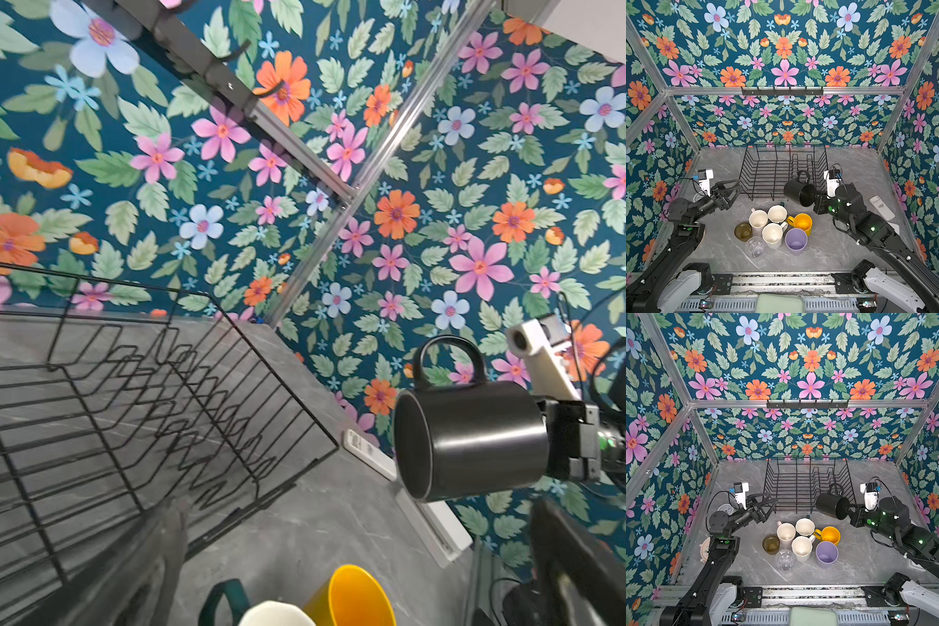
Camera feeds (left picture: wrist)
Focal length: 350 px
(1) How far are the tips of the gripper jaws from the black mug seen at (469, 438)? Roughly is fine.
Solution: Approximately 0.18 meters
